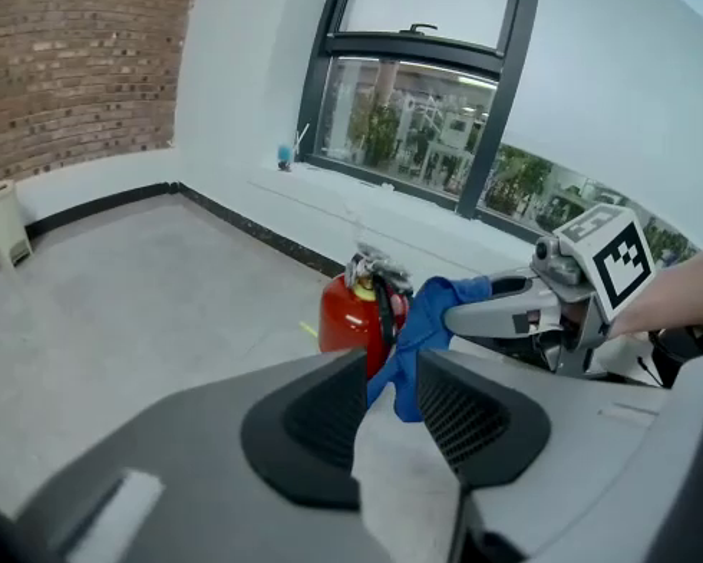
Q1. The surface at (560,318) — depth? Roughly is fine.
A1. 0.13 metres

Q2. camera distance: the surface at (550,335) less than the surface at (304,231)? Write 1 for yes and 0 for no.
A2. 1

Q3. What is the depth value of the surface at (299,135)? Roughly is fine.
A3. 1.00 metres

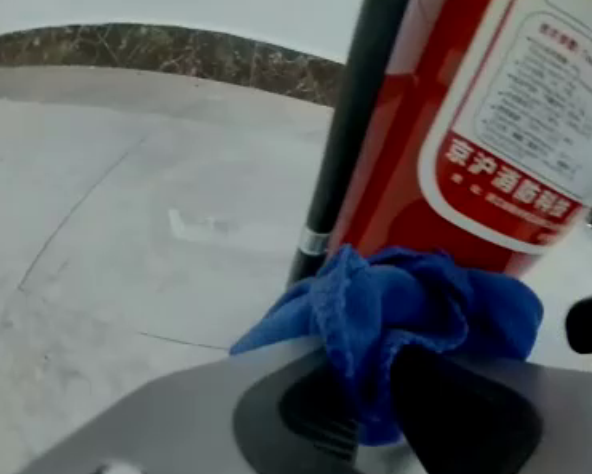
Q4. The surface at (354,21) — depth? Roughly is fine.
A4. 0.34 metres

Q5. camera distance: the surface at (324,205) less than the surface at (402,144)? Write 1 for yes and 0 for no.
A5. 0

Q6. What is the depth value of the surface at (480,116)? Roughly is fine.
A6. 0.05 metres

